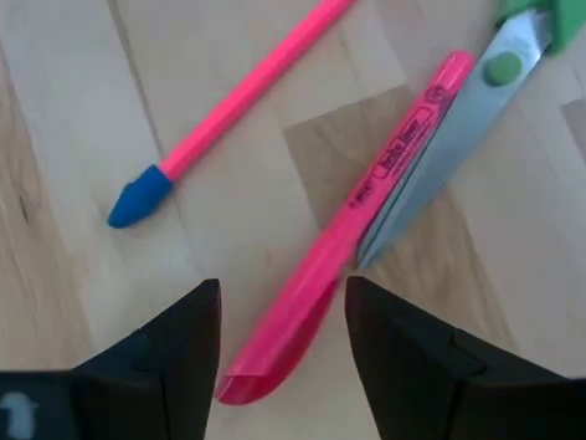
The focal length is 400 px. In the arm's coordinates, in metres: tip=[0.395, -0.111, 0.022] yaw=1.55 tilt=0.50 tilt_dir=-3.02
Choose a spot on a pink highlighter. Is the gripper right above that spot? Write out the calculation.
Pink highlighter: at (268, 358)
Going straight down, the gripper lands at: (287, 296)
Gap right in the image ≈ -0.007 m
Gap up in the image ≈ -0.019 m
Image right, in the arm's axes = (cos(yaw), sin(yaw)) = (cos(1.55), sin(1.55)) = (0.021, 1.000)
Image up, in the arm's axes = (-sin(yaw), cos(yaw)) = (-1.000, 0.021)
Move = gap right × image right + gap up × image up = -0.007 × (0.021, 1.000) + (-0.019) × (-1.000, 0.021) = (0.019, -0.007) m
New position = tip + move = (0.395, -0.111) + (0.019, -0.007) = (0.414, -0.118) m
Length of the move = √(0.019² + (-0.007)²) = 0.02025 m
Lined up (within 0.02 m)? 0.02025 ≥ 0.02, so no
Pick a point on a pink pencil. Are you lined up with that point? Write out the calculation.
Pink pencil: at (144, 193)
Going straight down, the gripper lands at: (287, 296)
Gap right in the image ≈ -0.048 m
Gap up in the image ≈ 0.034 m
Image right, in the arm's axes = (cos(yaw), sin(yaw)) = (cos(1.55), sin(1.55)) = (0.021, 1.000)
Image up, in the arm's axes = (-sin(yaw), cos(yaw)) = (-1.000, 0.021)
Move = gap right × image right + gap up × image up = -0.048 × (0.021, 1.000) + 0.034 × (-1.000, 0.021) = (-0.035, -0.047) m
New position = tip + move = (0.395, -0.111) + (-0.035, -0.047) = (0.360, -0.158) m
Length of the move = √((-0.035)² + (-0.047)²) = 0.059 m
Lined up (within 0.02 m)? 0.059 ≥ 0.02, so no
